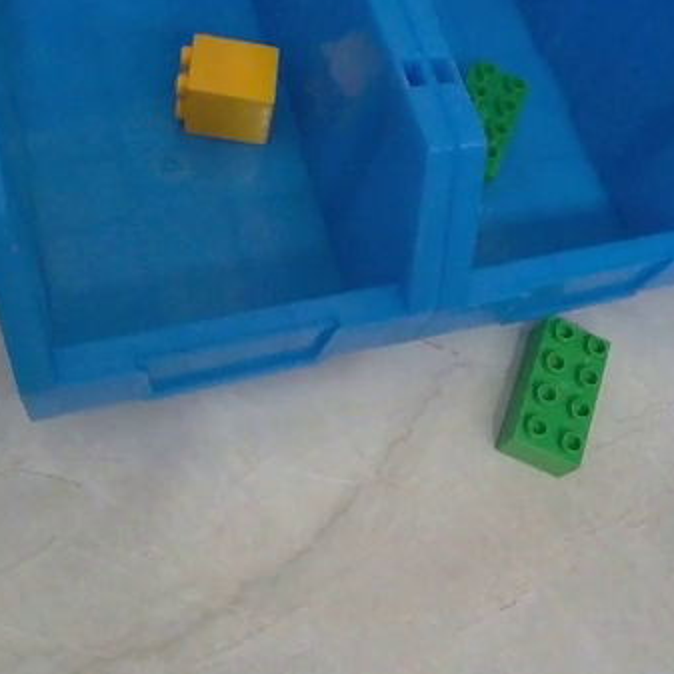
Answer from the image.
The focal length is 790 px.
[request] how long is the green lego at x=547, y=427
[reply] About 64 millimeters.
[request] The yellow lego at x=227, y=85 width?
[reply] About 44 millimeters.
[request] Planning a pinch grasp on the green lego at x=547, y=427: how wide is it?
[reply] About 35 millimeters.
